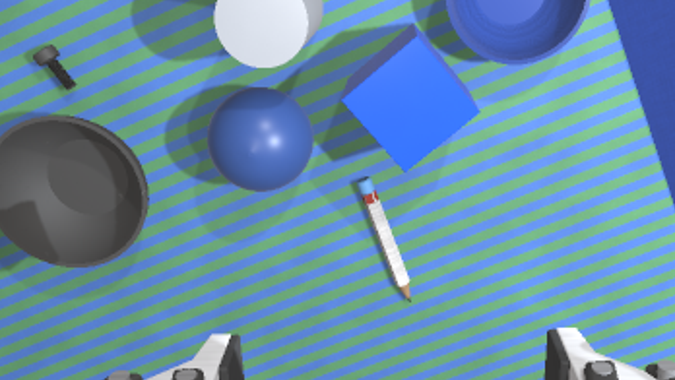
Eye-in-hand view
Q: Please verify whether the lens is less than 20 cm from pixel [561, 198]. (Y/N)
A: N
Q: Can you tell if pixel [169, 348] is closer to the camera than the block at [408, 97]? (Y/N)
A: N
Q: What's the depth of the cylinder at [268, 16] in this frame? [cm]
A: Roughly 36.5 cm
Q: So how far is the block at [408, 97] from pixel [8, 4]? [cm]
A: Roughly 27.0 cm
